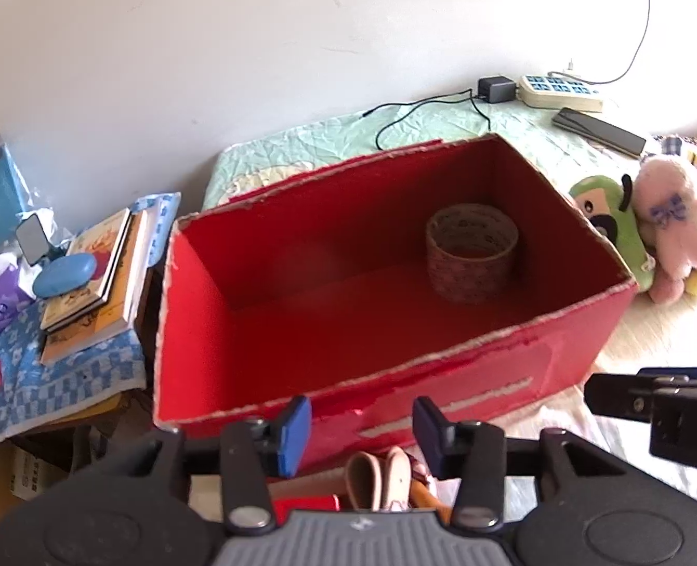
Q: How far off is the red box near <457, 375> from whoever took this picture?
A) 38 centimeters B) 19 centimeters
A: B) 19 centimeters
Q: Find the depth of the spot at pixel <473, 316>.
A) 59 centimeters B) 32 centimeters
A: B) 32 centimeters
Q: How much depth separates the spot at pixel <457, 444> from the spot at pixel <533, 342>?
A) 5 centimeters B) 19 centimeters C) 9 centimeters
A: C) 9 centimeters
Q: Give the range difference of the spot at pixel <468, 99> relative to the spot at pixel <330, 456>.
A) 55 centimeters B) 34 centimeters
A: B) 34 centimeters
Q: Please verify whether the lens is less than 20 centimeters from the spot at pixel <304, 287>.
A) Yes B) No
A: B) No
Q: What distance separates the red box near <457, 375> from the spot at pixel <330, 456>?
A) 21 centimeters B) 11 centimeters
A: B) 11 centimeters
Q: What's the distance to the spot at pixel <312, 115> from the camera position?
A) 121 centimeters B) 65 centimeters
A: B) 65 centimeters
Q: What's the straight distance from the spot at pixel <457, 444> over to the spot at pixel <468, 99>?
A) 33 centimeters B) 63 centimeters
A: B) 63 centimeters
